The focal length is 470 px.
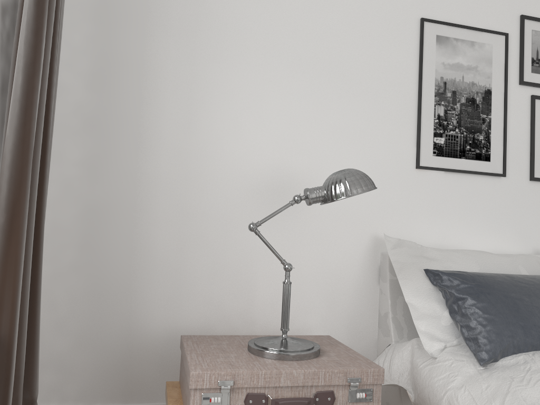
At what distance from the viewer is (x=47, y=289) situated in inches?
78.3

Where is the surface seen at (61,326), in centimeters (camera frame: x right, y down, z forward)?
(-89, 53, 199)

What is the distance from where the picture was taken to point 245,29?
2263mm

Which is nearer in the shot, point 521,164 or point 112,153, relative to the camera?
point 112,153

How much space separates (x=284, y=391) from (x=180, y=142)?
120 centimetres

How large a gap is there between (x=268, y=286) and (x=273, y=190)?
46 centimetres

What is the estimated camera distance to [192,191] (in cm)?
216

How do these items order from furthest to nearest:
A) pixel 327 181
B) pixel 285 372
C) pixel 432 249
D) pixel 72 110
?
pixel 432 249
pixel 72 110
pixel 327 181
pixel 285 372

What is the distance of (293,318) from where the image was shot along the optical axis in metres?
2.24

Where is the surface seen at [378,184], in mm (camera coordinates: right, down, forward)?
(553, -90, 2388)

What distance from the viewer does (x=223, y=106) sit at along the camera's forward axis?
2216 mm

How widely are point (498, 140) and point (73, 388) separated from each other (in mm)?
2448

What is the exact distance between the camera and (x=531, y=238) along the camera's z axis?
8.51 feet

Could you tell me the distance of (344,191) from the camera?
67.2 inches

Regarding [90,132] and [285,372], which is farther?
[90,132]

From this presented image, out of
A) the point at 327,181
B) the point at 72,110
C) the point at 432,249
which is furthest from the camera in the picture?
the point at 432,249

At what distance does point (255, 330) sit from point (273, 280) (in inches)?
9.7

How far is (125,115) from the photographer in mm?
2105

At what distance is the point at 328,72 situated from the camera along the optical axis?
2356 millimetres

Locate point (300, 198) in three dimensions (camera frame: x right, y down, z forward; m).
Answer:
(0.12, -0.01, 1.77)

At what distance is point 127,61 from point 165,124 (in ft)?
1.07

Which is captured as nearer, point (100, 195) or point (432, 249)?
point (100, 195)

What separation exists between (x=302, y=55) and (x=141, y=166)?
964mm
